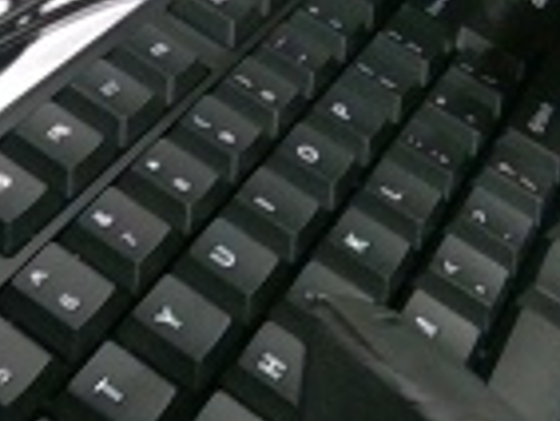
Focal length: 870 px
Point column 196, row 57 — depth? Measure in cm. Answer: 19.8
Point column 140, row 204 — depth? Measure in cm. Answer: 16.6
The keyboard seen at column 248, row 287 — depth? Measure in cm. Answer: 16.0
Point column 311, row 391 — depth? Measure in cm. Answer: 10.0
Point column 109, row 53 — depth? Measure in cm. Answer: 18.9
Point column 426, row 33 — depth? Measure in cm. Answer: 23.9
